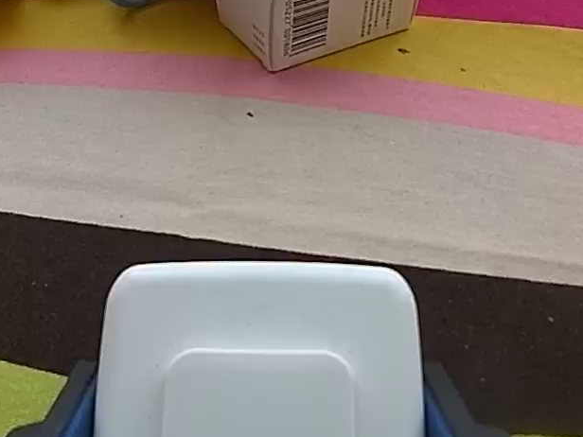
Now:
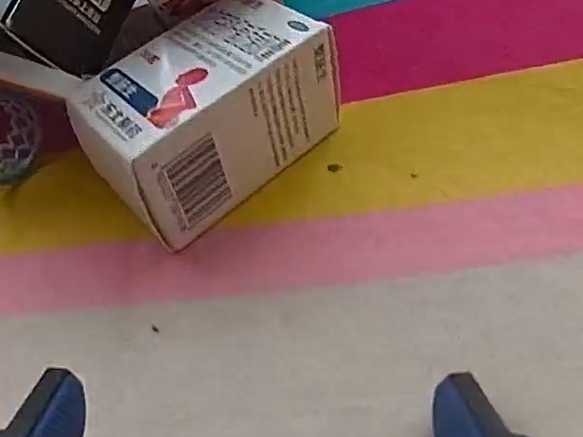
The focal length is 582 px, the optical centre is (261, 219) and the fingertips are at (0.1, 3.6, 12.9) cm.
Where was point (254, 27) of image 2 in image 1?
out of view
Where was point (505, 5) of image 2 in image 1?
out of view
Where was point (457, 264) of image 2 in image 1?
[489, 127]
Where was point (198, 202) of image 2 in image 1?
[304, 35]
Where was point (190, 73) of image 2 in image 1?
out of view
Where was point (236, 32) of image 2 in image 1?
out of view
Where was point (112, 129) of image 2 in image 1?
out of view
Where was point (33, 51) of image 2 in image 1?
out of view
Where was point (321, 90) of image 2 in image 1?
out of view
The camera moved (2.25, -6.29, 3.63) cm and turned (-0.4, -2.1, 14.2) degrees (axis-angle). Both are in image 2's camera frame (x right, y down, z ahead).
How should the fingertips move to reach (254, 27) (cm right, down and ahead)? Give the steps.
In image 1: out of view, so can't triangulate
Depth: about 15.6 cm
Right of the camera: about -0.2 cm
Down from the camera: about -5.4 cm
From the fingertips = (right, down, depth) - fingertips = (-0.2, -5.4, 15.6) - (0.1, 3.6, 12.9) = (-0.3, -9.0, 2.7) cm
Would the fingertips close on that exact spot? no
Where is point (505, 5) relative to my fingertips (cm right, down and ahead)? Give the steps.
In image 1: out of view, so can't triangulate
Depth: about 18.2 cm
Right of the camera: about 8.6 cm
Down from the camera: about -7.6 cm
From the fingertips = (right, down, depth) - fingertips = (8.6, -7.6, 18.2) - (0.1, 3.6, 12.9) = (8.5, -11.2, 5.3) cm
Would the fingertips close on that exact spot? no
